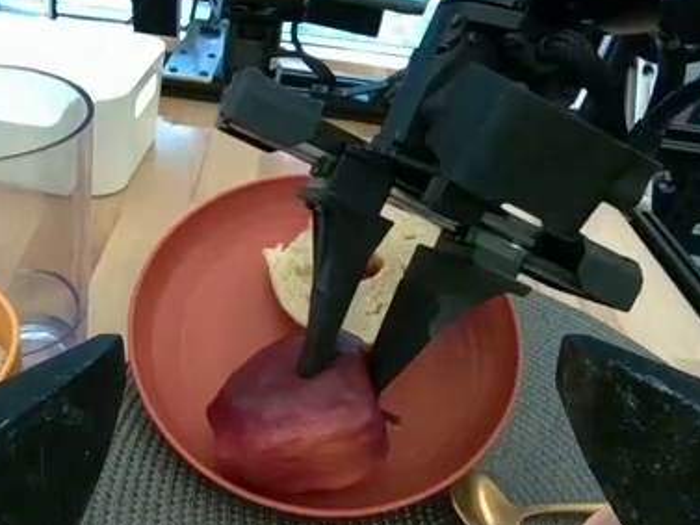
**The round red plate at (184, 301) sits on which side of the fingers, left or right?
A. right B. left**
B

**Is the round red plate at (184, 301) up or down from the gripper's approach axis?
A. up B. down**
B

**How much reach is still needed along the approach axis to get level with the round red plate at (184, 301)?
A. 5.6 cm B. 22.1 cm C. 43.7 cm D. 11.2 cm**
B

